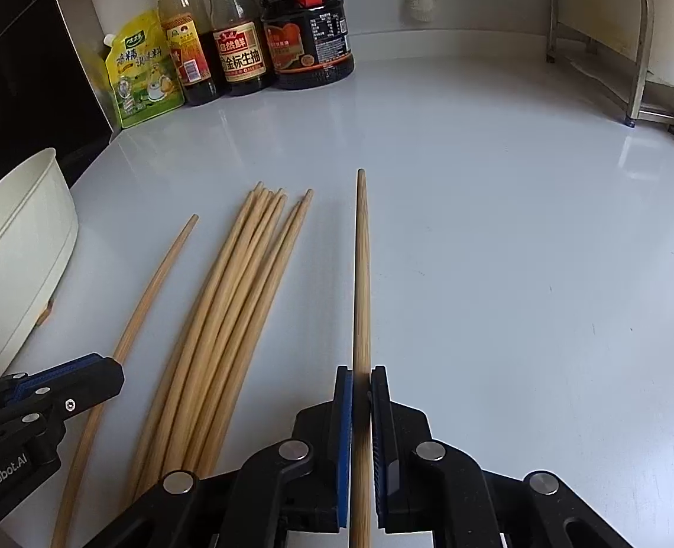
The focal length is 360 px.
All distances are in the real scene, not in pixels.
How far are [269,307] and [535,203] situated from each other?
0.554 ft

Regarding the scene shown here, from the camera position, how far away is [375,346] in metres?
0.157

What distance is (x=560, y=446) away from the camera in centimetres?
10.9

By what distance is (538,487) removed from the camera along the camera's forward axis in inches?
2.26

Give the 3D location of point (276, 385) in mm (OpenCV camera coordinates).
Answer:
(-27, 48, 152)

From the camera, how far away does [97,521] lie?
115mm

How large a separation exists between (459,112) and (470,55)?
215 mm

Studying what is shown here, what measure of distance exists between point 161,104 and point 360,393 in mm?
533

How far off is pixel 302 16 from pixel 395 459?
41.5 centimetres

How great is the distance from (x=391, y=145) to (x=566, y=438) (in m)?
0.232

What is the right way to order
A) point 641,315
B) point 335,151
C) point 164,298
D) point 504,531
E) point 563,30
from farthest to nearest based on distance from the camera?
point 563,30 > point 335,151 > point 164,298 > point 641,315 > point 504,531

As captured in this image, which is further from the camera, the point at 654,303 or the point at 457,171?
the point at 457,171

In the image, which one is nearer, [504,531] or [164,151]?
[504,531]

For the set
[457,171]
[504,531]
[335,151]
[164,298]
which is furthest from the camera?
[335,151]

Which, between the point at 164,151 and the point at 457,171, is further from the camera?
the point at 164,151

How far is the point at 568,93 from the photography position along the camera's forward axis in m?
0.309

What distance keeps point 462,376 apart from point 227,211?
189 millimetres

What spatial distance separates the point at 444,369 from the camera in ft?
0.468

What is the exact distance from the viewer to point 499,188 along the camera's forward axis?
0.213 m

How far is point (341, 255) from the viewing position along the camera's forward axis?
0.197m

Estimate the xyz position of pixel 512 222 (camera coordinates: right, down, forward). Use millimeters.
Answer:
(101, -31, 191)

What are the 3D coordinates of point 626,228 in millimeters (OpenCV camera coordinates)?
(180, -32, 173)

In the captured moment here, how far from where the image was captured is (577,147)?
0.235 m
